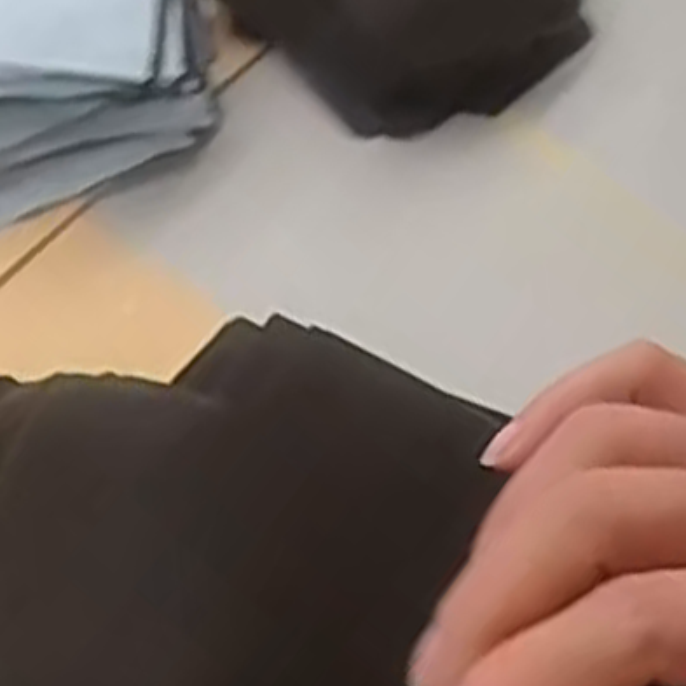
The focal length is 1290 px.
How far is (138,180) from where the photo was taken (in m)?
0.801

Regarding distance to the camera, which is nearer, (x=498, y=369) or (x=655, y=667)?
(x=655, y=667)

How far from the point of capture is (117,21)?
2.471 feet

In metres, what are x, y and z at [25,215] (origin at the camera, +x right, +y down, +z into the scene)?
(-0.188, -0.074, 0.779)

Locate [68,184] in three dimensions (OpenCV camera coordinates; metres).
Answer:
(-0.162, -0.093, 0.779)

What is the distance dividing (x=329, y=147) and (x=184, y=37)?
0.111 metres

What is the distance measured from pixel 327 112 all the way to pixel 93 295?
0.192 metres

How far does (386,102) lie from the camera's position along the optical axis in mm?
827

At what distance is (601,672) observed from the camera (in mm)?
232

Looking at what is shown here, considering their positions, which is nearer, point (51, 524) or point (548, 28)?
point (51, 524)

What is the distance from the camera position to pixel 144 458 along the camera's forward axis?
0.287 m

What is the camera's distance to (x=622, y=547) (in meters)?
0.244

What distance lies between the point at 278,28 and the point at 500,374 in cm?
25.8

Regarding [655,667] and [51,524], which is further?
[51,524]

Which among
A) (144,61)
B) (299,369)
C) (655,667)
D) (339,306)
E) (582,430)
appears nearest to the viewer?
(655,667)

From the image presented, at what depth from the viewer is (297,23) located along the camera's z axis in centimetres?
82.7

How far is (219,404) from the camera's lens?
0.303 m

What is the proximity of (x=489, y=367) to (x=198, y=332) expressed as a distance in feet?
0.623

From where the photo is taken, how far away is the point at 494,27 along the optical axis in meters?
0.817

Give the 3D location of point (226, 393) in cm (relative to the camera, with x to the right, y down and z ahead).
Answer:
(-2.8, 1.2, 30.7)

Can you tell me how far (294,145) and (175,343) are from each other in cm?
15.1

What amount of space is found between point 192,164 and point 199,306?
0.090 meters

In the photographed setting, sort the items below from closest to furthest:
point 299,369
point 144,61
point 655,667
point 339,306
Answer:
point 655,667, point 299,369, point 144,61, point 339,306
